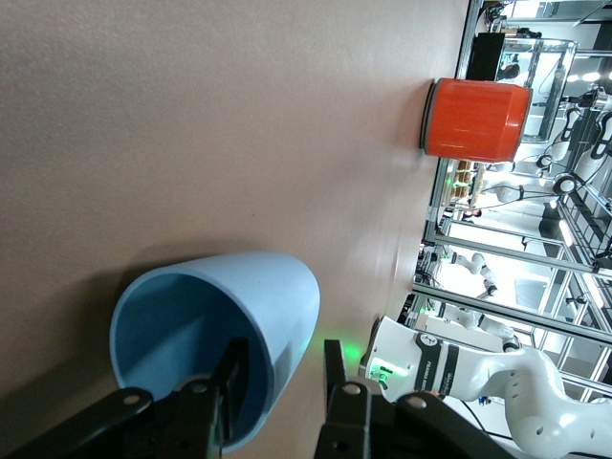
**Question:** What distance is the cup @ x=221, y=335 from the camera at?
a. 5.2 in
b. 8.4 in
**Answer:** b. 8.4 in

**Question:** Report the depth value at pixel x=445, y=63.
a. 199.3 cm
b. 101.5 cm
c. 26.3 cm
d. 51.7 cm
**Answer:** b. 101.5 cm

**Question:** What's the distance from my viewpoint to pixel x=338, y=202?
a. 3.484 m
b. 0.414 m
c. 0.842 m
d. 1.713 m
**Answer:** b. 0.414 m

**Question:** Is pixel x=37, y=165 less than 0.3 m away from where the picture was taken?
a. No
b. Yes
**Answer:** b. Yes

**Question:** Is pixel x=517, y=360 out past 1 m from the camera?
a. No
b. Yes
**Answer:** a. No

